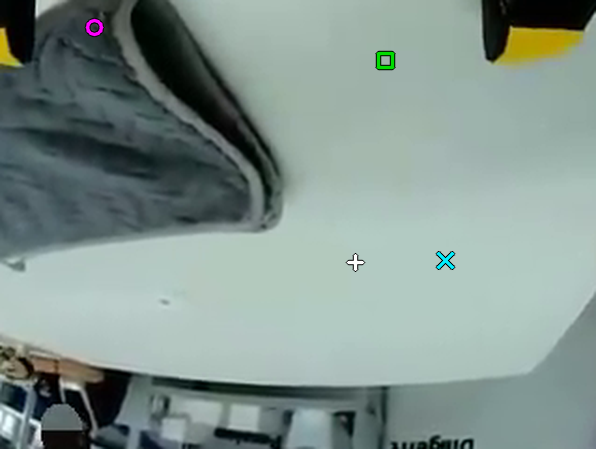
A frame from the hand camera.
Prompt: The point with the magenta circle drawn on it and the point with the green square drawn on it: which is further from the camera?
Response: the point with the green square drawn on it

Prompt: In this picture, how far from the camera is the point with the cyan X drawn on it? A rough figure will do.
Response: 12 inches

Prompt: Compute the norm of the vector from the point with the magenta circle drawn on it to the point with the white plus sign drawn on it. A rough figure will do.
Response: 10 inches

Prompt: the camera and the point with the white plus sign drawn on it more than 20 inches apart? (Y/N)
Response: N

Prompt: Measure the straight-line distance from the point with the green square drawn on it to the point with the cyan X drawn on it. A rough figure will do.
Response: 8 inches

